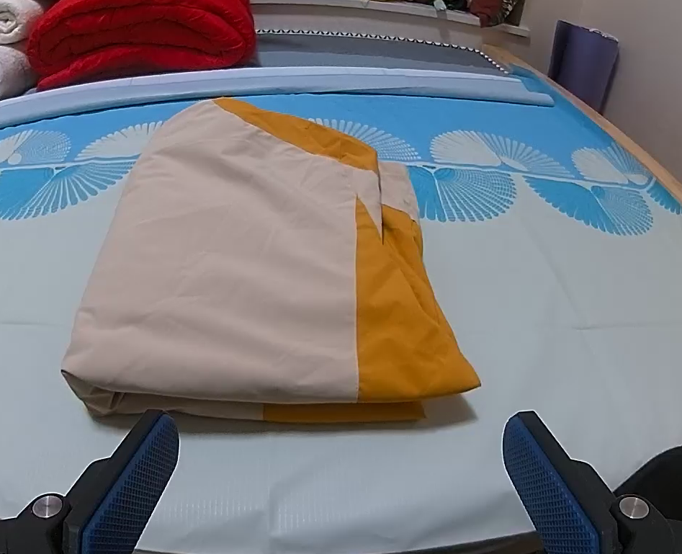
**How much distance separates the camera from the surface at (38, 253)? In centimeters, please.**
40.8

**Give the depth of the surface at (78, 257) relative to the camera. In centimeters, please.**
40.8

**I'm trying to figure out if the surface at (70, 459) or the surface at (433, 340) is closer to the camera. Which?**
surface at (70, 459)

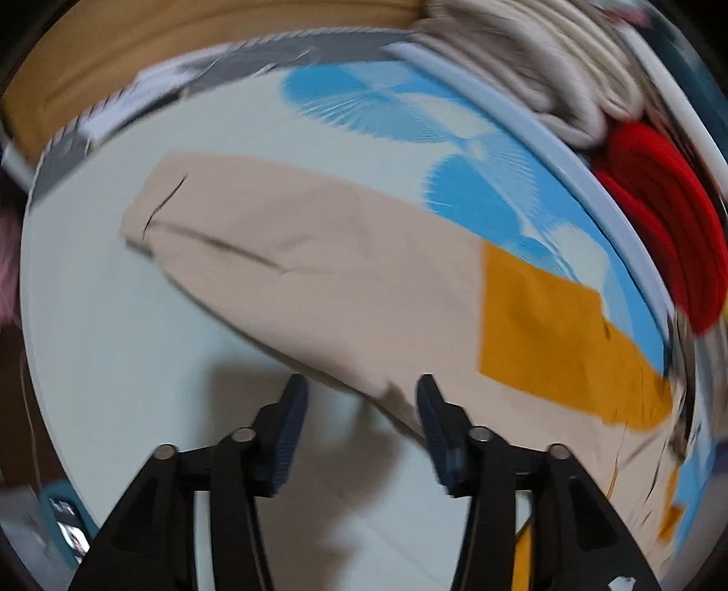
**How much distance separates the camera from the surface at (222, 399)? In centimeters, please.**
15.7

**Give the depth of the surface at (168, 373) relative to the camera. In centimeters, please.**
15.4

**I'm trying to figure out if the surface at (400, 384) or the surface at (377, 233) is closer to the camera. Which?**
surface at (400, 384)

